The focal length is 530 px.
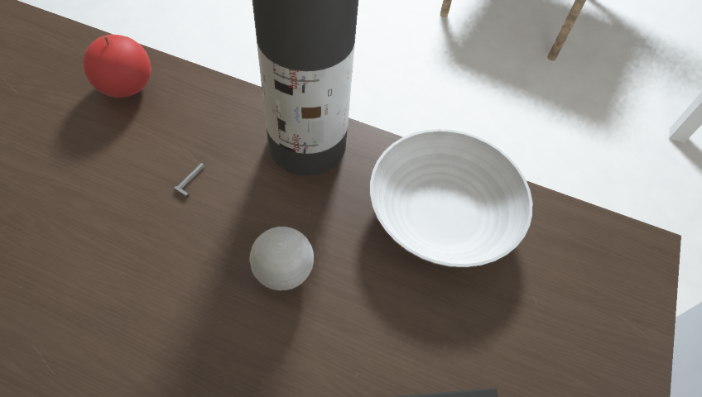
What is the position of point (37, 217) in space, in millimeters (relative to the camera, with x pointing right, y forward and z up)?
(-314, 532, -20)

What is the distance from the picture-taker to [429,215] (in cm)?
55.8

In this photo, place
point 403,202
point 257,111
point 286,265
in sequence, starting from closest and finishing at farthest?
1. point 286,265
2. point 403,202
3. point 257,111

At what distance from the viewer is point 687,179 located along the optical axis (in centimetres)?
147.1

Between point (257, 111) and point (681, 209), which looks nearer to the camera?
point (257, 111)

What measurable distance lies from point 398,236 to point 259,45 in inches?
8.70

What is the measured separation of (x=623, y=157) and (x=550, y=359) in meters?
1.20

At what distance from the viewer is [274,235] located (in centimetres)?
47.4

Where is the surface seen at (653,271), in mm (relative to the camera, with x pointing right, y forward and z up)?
(310, 543, -75)

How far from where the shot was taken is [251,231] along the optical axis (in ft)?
1.77

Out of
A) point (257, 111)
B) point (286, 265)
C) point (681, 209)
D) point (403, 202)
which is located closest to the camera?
point (286, 265)

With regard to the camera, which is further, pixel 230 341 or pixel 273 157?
pixel 273 157

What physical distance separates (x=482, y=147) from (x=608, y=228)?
0.16 meters

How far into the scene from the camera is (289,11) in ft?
1.31

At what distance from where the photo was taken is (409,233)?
21.28 inches

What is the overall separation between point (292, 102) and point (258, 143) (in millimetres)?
130

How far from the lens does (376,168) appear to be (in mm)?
542

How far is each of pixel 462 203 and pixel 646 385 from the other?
0.24 m

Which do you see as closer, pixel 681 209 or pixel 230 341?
pixel 230 341

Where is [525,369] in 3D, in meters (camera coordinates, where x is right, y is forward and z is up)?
(0.158, 0.481, -0.155)

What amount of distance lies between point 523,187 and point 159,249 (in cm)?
37.1

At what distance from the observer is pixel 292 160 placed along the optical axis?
559 mm

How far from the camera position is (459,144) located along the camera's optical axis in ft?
1.90
